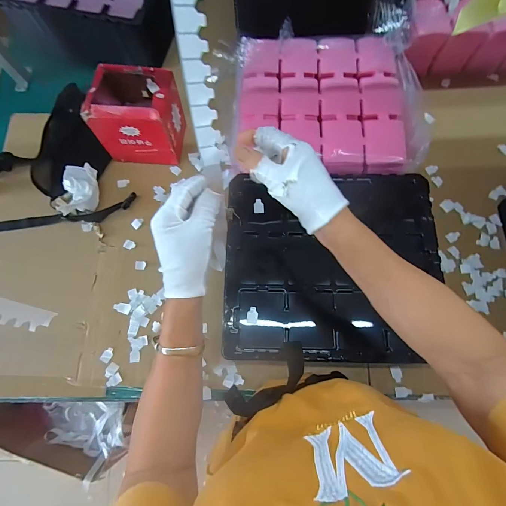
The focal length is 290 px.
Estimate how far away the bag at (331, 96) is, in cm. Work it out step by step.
Edges: (232, 127), (430, 127)
Real size ~ 38.6 cm
Apparent size = 430 - 232 = 198 px
Distance = focal length * real size / apparent size = 290 * 38.6 / 198 = 56.5 cm
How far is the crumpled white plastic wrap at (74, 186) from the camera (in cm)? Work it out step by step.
Edges: (74, 166), (74, 214)
Real size ~ 10.4 cm
Apparent size = 214 - 166 = 48 px
Distance = focal length * real size / apparent size = 290 * 10.4 / 48 = 62.8 cm
